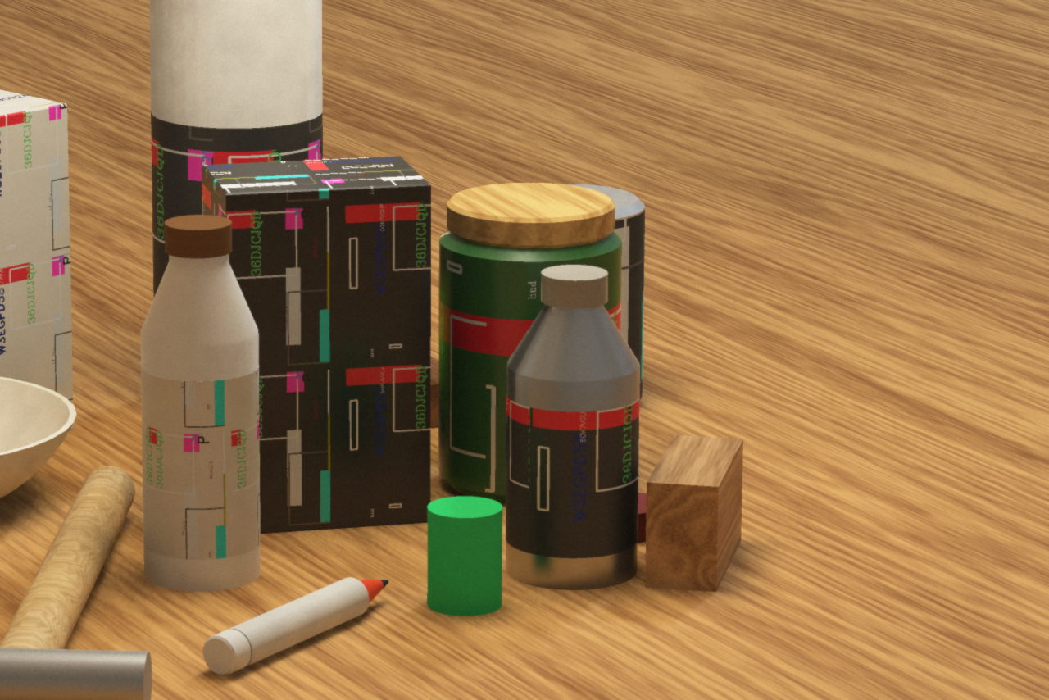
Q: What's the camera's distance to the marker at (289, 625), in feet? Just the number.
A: 6.0
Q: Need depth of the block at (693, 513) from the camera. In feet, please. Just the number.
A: 6.2
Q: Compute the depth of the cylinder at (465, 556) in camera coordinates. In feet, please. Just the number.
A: 6.1
